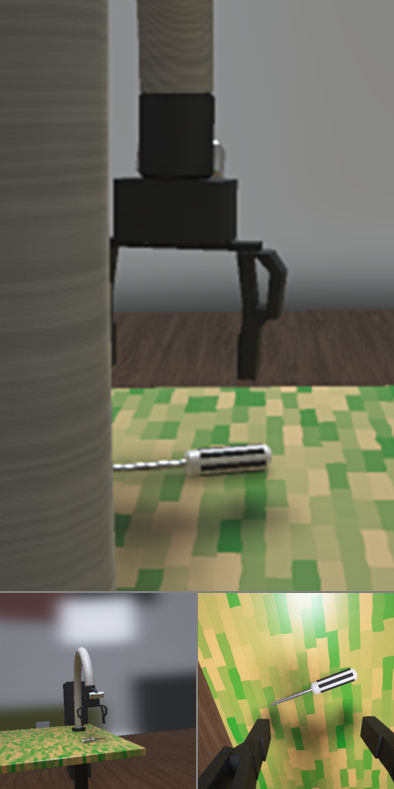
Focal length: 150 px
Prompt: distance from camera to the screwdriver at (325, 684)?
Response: approx. 0.195 m

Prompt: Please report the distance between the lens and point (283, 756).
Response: approx. 0.265 m

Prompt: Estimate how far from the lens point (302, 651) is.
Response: approx. 0.199 m

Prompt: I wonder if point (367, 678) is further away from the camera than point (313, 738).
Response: nope

